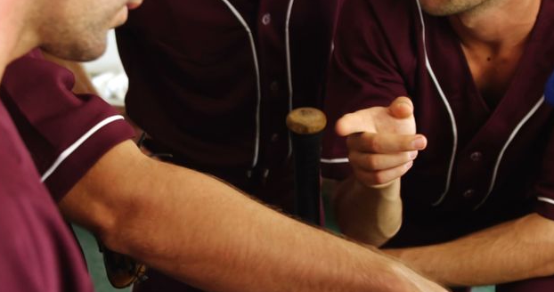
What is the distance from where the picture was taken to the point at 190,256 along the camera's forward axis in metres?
1.18

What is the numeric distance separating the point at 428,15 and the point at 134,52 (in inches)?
23.0

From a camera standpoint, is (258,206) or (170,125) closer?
(258,206)

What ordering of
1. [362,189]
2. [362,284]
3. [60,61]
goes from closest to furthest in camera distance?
1. [362,284]
2. [362,189]
3. [60,61]

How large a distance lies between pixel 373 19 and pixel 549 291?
1.85ft

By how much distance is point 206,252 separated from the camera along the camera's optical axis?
1169 mm

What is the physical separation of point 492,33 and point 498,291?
0.47 metres

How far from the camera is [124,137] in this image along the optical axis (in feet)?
3.97

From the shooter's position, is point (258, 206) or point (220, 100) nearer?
point (258, 206)

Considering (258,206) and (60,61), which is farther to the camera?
(60,61)

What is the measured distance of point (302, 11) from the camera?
1.74 meters

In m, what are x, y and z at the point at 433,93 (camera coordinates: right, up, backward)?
(0.27, 0.09, -1.63)

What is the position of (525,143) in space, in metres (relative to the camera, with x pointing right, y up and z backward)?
(0.43, 0.00, -1.64)

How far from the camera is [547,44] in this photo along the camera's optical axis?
1.59m

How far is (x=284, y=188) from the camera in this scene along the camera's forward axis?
1.88 m

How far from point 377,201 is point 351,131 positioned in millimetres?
187

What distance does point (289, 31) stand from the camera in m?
1.74

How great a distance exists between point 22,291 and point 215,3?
105 centimetres

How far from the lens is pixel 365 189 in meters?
1.56

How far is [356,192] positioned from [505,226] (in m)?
0.26

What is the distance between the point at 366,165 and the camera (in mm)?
1429

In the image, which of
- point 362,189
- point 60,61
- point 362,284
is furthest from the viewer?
point 60,61

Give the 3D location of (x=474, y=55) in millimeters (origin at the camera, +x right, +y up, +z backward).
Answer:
(350, 161, -1650)
